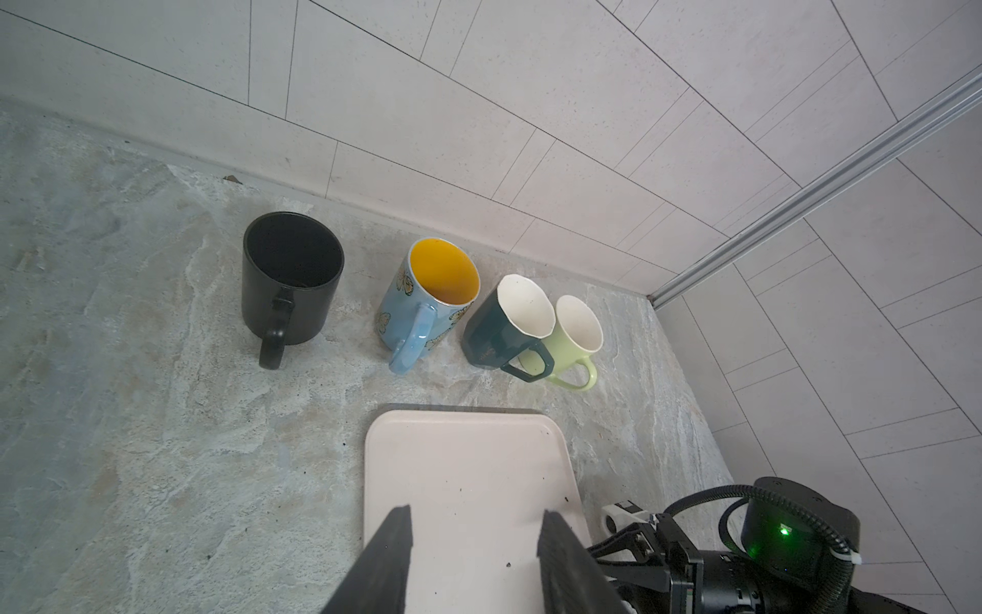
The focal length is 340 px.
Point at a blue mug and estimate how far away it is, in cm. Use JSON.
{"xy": [425, 298], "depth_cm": 33.2}
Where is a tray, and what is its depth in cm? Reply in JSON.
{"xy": [466, 466], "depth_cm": 38.9}
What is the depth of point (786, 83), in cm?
47.7
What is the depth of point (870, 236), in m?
0.596
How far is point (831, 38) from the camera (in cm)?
43.8
